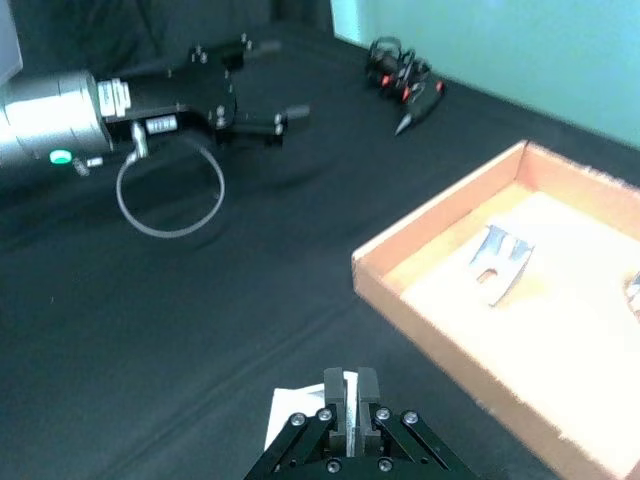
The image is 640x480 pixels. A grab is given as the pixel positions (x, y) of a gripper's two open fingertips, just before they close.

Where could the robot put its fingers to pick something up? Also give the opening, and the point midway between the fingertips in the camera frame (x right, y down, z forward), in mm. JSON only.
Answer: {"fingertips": [[460, 255], [531, 268]], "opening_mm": 50, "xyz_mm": [131, 16, 291]}

